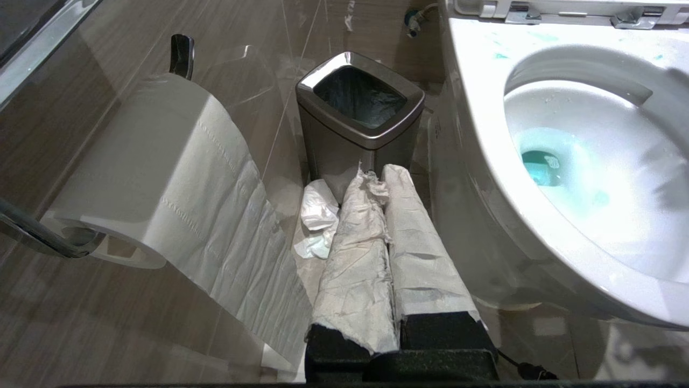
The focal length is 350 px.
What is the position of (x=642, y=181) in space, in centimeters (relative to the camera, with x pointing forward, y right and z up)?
(56.4, 46.7, 2.4)

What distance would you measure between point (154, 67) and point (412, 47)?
0.94 meters

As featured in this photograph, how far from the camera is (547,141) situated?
26.90 inches

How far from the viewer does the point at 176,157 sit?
20.3 centimetres

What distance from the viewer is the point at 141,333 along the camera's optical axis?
0.33m

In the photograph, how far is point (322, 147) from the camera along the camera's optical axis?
2.508 ft

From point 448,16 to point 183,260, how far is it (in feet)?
1.94

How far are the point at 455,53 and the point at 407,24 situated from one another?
54.6cm

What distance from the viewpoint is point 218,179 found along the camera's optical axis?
23.9 cm

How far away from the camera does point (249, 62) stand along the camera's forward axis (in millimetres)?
517

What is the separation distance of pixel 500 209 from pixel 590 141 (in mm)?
349

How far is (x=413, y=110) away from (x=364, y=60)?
0.579ft

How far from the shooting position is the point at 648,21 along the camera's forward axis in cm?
57.3

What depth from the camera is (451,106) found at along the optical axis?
0.60 m

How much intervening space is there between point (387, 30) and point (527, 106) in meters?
0.57

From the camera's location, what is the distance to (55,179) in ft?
0.75

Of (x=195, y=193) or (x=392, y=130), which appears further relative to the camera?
(x=392, y=130)

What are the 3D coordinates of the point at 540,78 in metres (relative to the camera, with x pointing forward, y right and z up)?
(0.611, 0.331, 0.202)

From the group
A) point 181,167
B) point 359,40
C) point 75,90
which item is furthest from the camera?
point 359,40

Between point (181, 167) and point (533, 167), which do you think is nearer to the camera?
point (181, 167)

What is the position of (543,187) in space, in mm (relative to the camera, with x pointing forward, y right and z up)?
(652, 358, 16)

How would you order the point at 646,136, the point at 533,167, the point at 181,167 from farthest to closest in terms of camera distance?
the point at 533,167
the point at 646,136
the point at 181,167
